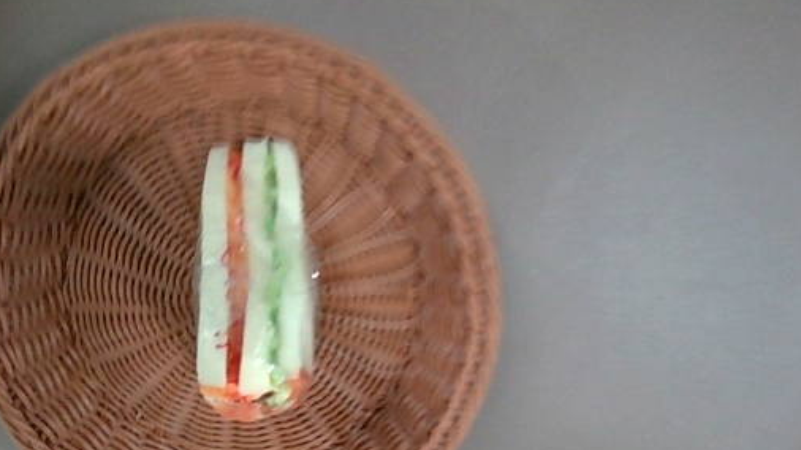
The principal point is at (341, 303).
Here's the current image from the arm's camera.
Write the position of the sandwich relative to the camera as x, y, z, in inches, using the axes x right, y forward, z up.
-1.7, 11.5, 0.5

